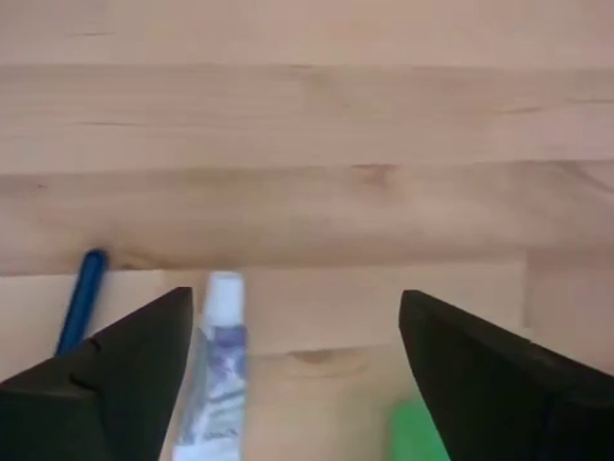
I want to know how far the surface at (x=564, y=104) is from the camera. About 22.4 centimeters.
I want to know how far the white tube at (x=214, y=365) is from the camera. About 17.7 centimeters.
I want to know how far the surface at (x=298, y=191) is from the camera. About 19.8 centimeters.
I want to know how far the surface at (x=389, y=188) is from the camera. About 20.8 centimeters.
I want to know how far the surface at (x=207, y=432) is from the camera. About 18.6 centimeters.
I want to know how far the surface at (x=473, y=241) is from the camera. About 22.3 centimeters.
